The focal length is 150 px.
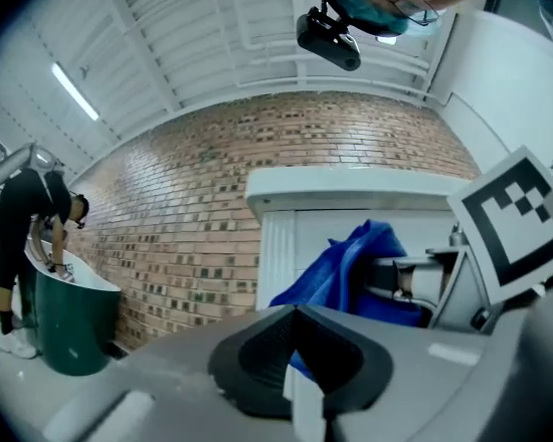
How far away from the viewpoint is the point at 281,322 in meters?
0.081

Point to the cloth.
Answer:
(341,264)

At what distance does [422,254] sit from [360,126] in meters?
1.169

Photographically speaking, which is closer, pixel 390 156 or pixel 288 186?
pixel 288 186

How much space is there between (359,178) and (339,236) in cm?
8.7

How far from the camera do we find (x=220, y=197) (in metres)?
0.859

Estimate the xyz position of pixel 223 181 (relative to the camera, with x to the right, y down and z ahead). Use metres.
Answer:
(-0.327, -0.246, 0.908)

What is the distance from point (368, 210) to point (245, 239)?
1.971 feet

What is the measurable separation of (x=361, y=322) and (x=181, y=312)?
2.854 feet

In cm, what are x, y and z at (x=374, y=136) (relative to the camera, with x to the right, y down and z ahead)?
(69.0, -62.4, 88.7)

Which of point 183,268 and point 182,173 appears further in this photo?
point 182,173

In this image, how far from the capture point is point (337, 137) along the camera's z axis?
36.22 inches

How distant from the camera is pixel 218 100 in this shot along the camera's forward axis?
59.82 inches

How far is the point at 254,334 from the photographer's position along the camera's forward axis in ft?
0.204

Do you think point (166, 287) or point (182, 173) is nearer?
point (166, 287)

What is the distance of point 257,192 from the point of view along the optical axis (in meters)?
0.203

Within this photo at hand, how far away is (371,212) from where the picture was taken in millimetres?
211

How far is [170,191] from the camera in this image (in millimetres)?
979
